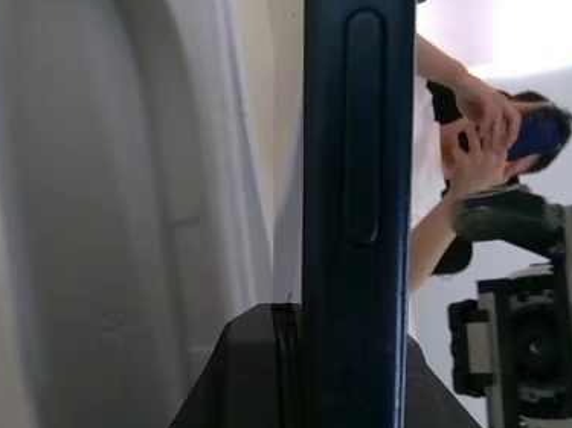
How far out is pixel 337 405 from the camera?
57 millimetres

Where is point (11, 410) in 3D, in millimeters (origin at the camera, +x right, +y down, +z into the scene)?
(-31, 22, 64)

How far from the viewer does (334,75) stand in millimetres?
60

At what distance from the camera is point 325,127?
60 millimetres

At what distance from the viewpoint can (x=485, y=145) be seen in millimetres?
1011

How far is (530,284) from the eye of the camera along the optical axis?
0.769 feet

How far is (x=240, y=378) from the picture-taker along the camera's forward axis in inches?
2.69

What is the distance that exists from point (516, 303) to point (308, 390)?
0.196m

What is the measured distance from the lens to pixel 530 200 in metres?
0.203

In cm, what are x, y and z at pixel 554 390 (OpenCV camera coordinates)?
(9.9, 6.6, 22.2)

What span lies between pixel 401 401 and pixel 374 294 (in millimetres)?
11

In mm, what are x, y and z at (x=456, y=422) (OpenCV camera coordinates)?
(20, 25, 70)

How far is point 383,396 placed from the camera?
0.057 metres

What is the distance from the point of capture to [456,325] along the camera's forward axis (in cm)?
24.3
